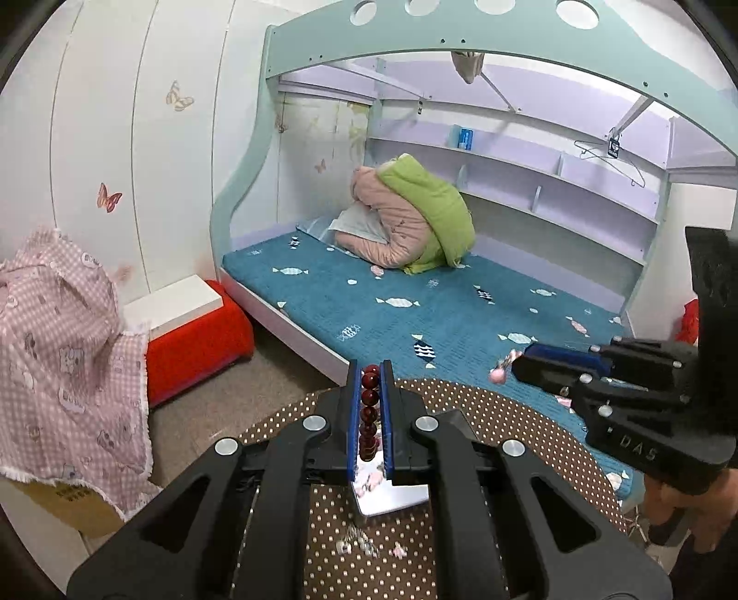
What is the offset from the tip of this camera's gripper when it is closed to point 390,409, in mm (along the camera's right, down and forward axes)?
(7, 1, -45)

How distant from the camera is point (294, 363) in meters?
1.34

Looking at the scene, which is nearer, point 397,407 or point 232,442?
point 232,442

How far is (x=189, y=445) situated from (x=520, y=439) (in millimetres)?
1138

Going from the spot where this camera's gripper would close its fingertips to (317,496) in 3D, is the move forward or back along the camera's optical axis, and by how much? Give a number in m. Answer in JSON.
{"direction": "forward", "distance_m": 0.120}

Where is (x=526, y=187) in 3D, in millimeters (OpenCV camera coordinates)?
(864, -602, 1301)

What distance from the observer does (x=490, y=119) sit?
4.286 ft

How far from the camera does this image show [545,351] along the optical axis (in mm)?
147

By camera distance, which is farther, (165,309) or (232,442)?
(165,309)

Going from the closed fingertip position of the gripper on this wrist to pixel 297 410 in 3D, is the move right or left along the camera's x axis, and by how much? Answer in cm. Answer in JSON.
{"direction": "left", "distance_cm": 9.5}

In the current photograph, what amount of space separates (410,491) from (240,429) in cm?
97.0

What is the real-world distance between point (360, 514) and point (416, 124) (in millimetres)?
1925

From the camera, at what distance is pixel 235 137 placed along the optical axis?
109.3 cm

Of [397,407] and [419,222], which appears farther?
[419,222]

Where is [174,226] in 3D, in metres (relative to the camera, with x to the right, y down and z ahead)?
(-0.892, -0.323, 1.046)

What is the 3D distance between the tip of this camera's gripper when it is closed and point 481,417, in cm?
31.5

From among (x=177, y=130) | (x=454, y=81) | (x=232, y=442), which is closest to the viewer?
(x=232, y=442)

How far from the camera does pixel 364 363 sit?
835 millimetres

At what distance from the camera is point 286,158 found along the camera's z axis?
1.38 meters

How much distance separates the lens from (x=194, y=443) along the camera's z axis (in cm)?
86.2

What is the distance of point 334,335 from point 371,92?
163.2cm

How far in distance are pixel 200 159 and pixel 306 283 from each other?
2.546 ft

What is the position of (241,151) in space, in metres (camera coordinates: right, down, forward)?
(-0.625, -0.712, 1.153)

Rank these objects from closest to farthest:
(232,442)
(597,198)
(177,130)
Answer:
1. (232,442)
2. (177,130)
3. (597,198)

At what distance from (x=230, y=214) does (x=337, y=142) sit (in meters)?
0.82

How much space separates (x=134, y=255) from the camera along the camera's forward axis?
0.92 metres

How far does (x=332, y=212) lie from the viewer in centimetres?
183.6
